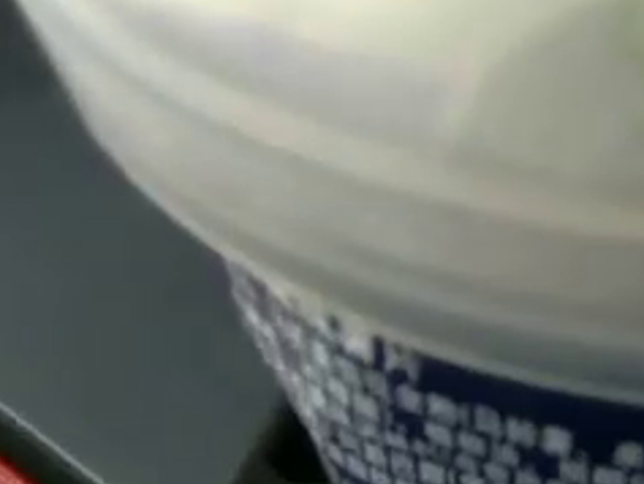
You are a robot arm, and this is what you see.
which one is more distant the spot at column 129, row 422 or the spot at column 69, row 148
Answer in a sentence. Of the spot at column 129, row 422 and the spot at column 69, row 148, the more remote from the camera is the spot at column 69, row 148.
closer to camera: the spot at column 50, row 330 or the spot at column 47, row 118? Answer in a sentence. Checking the spot at column 50, row 330 against the spot at column 47, row 118, the one with less depth is the spot at column 50, row 330.
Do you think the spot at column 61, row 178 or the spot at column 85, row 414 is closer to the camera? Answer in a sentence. Of the spot at column 85, row 414 and the spot at column 61, row 178, the one nearer the lens is the spot at column 85, row 414.
